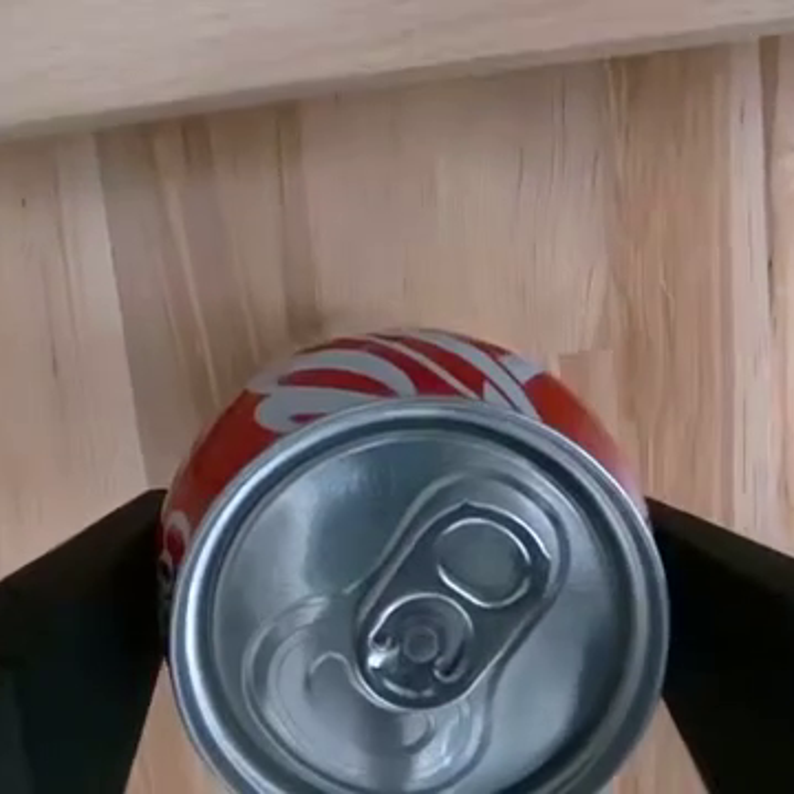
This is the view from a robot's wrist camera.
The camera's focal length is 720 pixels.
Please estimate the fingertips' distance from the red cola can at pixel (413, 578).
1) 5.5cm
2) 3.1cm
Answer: 2
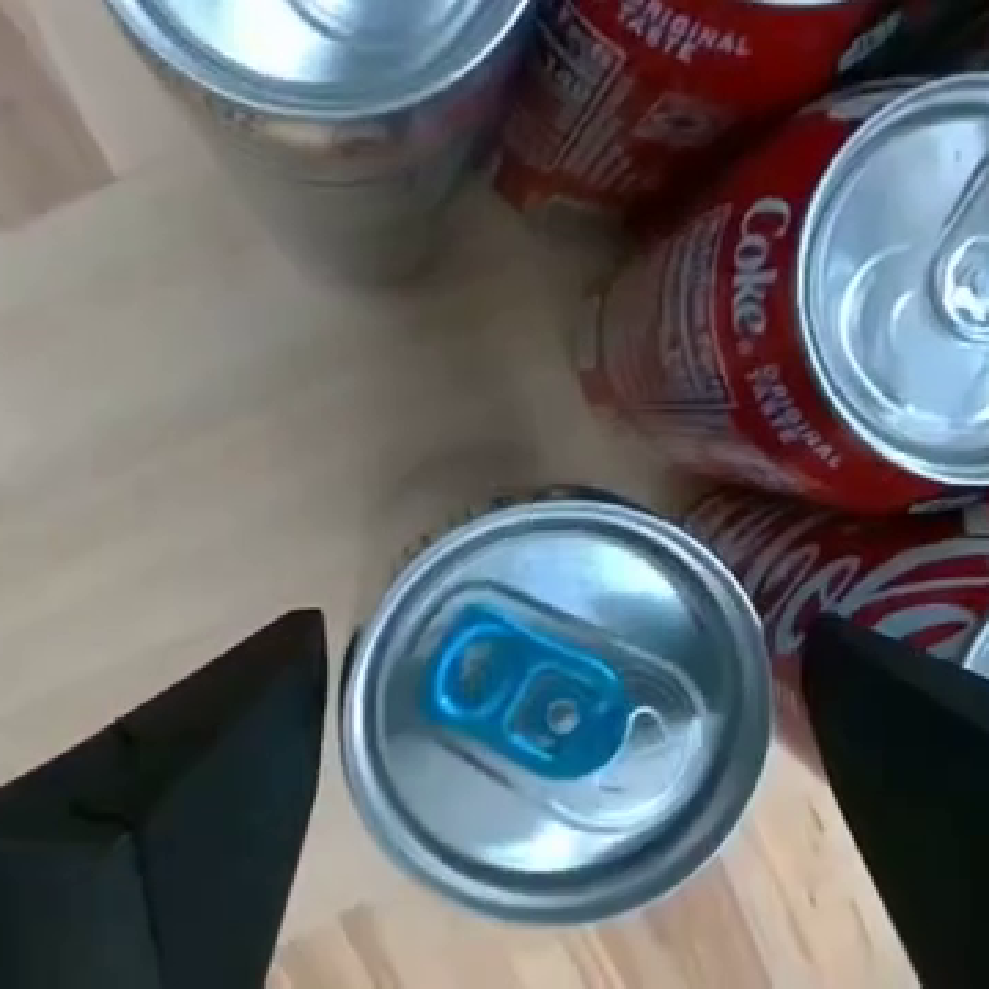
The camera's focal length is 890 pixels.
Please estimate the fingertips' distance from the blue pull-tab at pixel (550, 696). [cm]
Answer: 0.9cm.
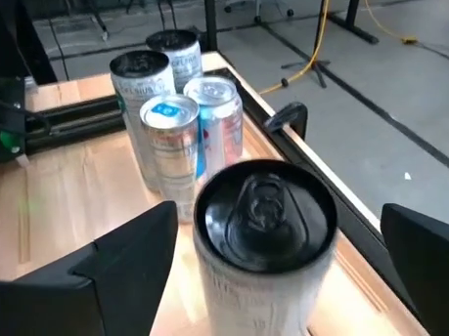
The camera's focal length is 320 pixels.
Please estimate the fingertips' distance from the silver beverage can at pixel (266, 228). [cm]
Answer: 1.1cm.
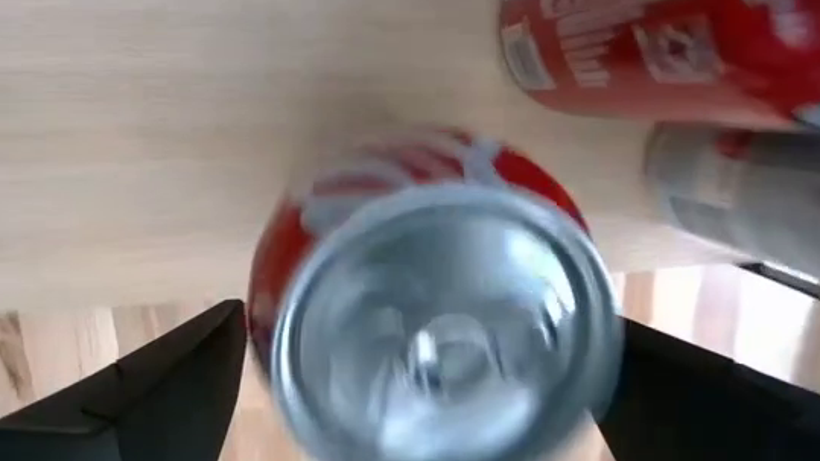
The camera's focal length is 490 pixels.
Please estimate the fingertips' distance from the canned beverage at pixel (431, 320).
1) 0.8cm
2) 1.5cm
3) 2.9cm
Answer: 3
